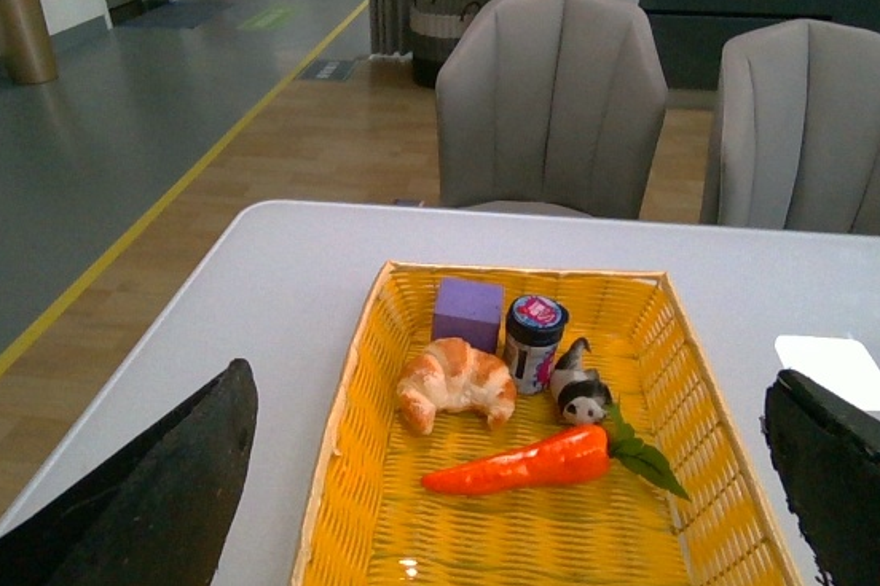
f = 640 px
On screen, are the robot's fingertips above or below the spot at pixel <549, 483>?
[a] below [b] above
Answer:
b
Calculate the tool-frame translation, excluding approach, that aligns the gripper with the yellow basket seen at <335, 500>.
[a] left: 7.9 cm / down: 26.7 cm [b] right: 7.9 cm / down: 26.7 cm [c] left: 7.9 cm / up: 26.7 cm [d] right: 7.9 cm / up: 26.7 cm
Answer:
a
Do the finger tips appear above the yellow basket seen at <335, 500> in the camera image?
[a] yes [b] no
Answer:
a
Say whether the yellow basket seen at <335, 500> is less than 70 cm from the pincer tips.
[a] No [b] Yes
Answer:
b
